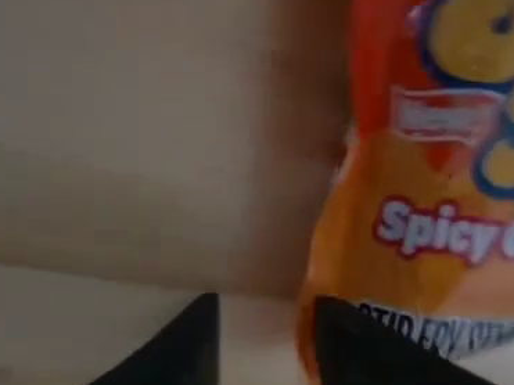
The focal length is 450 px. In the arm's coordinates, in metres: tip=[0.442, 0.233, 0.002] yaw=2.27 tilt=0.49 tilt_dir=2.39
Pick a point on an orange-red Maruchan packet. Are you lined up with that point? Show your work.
Orange-red Maruchan packet: pixel (493, 238)
Where the gripper would land: (270, 314)
Offset right in the image ≈ 0.047 m
Offset up in the image ≈ 0.019 m
Image right, in the arm's axes = (cos(yaw), sin(yaw)) = (cos(2.27), sin(2.27)) = (-0.644, 0.765)
Image up, in the arm's axes = (-sin(yaw), cos(yaw)) = (-0.765, -0.644)
Move = offset right · image right + offset up · image up = 0.047 · (-0.644, 0.765) + 0.019 · (-0.765, -0.644) = (-0.045, 0.024) m
Target = tip + move = (0.442, 0.233) + (-0.045, 0.024) = (0.397, 0.257) m
Distance to move = √((-0.045)² + 0.024²) = 0.051 m
Lined up (within 0.02 m)? 0.051 ≥ 0.02, so no
